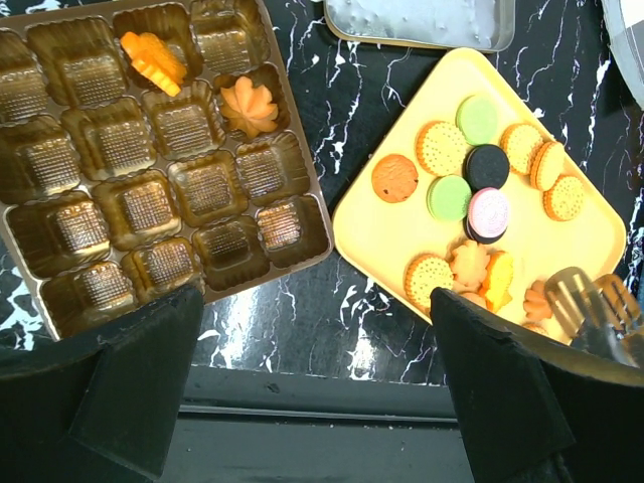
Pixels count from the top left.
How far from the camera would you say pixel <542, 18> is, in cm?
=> ~38.1 cm
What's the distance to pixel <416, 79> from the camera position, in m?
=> ~0.342 m
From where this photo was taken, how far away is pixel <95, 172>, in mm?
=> ~259 mm
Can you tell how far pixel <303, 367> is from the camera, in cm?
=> ~33.6 cm
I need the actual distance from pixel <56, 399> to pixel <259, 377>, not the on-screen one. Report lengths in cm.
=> ~29.0 cm
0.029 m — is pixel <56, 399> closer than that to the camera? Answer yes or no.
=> no
